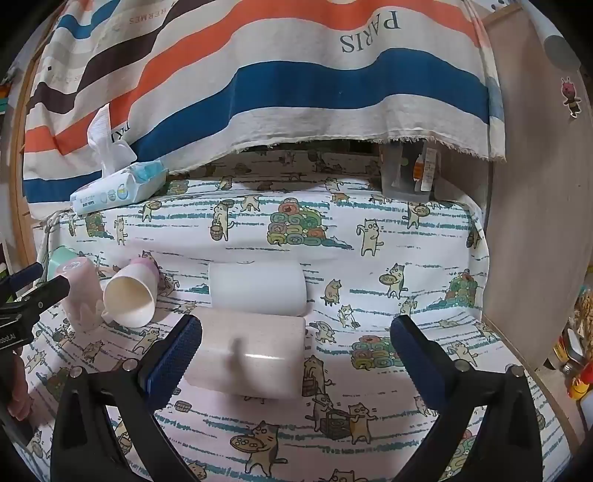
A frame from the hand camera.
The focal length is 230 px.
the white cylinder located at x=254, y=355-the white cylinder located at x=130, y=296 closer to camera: white cylinder located at x=254, y=355
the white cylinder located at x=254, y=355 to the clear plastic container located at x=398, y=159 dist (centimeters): 28
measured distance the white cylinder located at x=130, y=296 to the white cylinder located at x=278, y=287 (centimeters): 24
